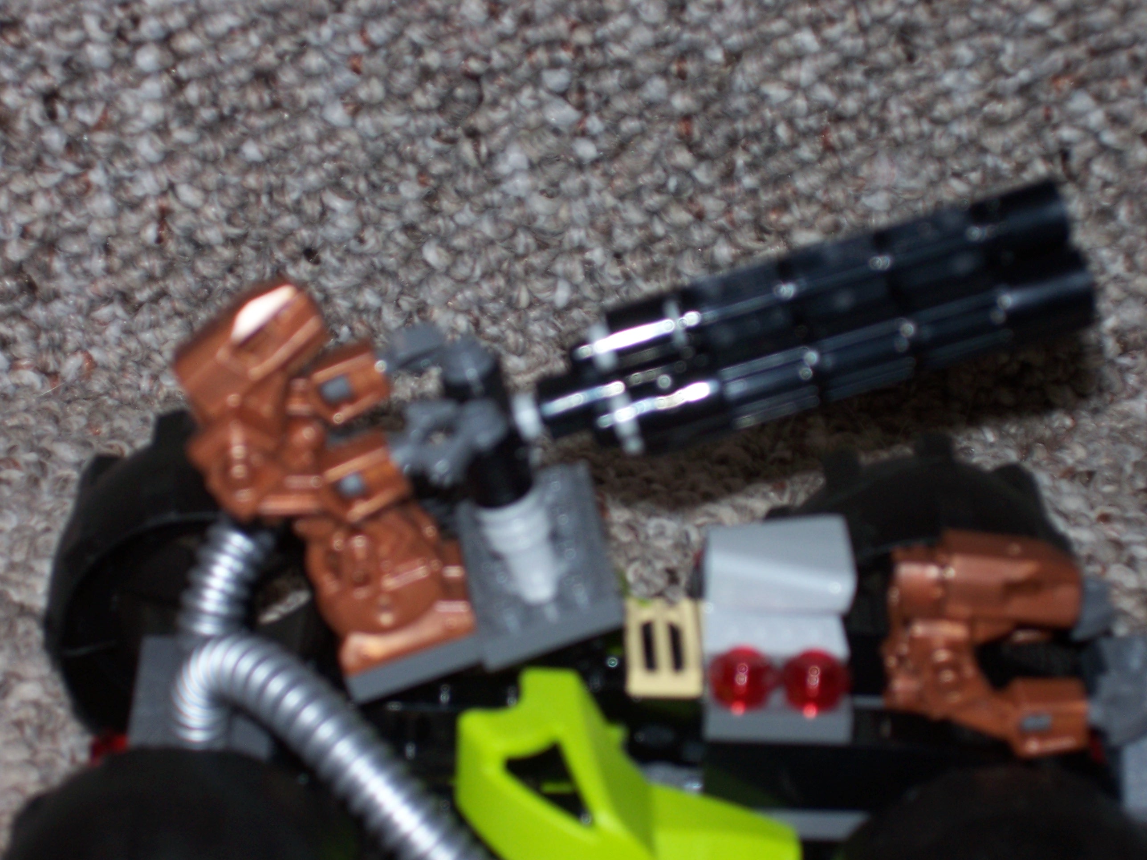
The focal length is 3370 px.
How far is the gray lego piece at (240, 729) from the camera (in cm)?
38.0
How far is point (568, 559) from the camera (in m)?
0.371
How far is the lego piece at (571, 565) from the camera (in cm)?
37.4
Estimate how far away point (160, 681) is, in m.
0.377
